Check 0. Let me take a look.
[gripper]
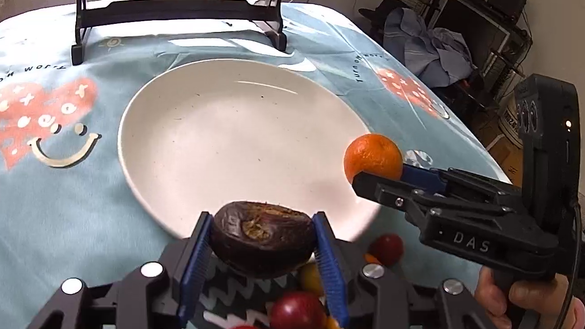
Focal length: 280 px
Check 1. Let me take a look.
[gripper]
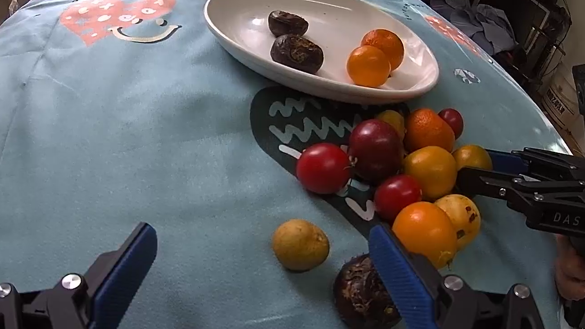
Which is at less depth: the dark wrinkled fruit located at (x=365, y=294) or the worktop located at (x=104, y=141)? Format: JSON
{"value": "dark wrinkled fruit"}
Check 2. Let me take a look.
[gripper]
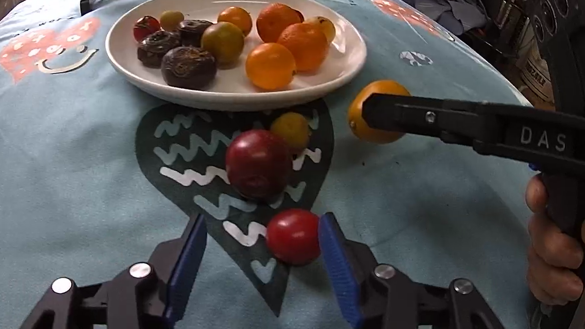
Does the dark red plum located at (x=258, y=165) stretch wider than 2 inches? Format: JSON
{"value": false}
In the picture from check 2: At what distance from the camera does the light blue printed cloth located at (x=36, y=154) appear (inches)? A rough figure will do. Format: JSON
{"value_in": 6}
